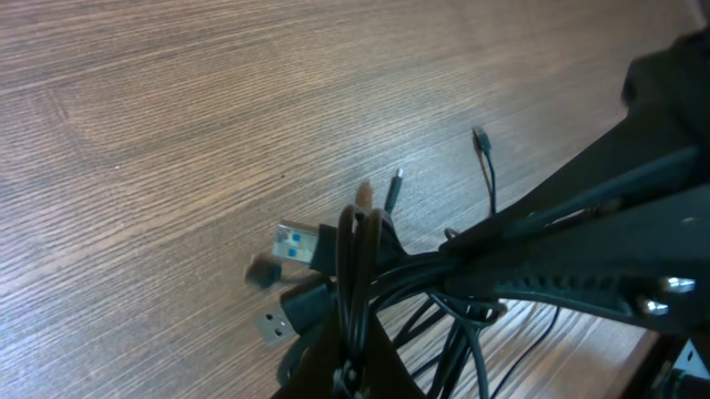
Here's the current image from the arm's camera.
[request] From the viewpoint of this shot, is the surface at [520, 365] under 0.76 m away?
[reply] Yep.
[request] Is the surface at [685, 266] in front of the surface at [673, 18], as seen from the camera?
[reply] Yep.
[request] So how far away from us is the surface at [479, 261] in this picture (metres)? Roughly is fine. Just the number.
[reply] 0.12
